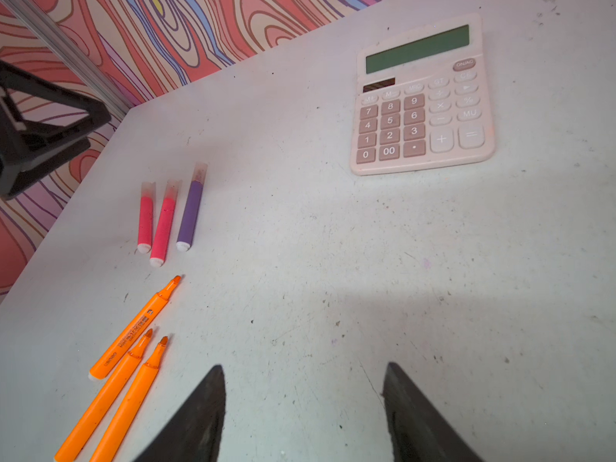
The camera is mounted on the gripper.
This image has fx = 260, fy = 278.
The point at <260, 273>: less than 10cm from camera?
Nope
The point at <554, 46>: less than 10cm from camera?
Nope
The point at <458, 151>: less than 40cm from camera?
Yep
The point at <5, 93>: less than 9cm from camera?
Nope
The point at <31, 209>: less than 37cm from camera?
Nope
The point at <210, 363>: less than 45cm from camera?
Yep
